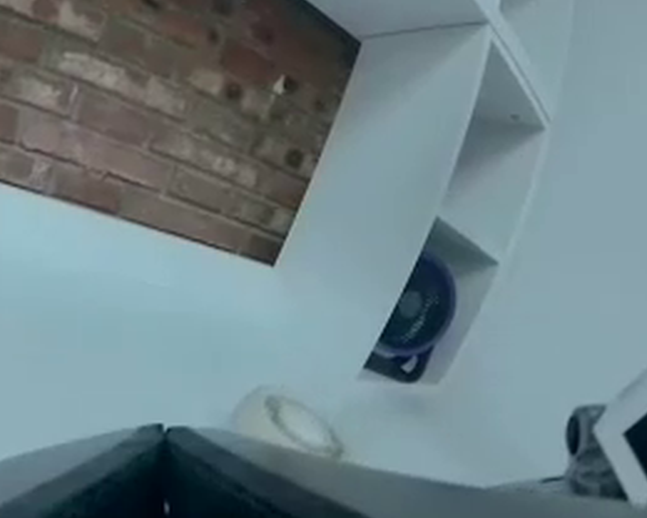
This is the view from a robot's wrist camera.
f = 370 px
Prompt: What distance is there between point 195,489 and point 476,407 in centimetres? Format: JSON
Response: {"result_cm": 69.3}

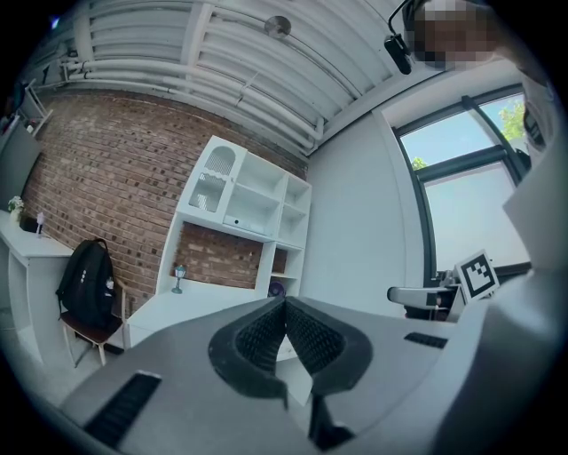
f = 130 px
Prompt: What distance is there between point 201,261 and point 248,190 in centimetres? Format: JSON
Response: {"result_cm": 70.6}

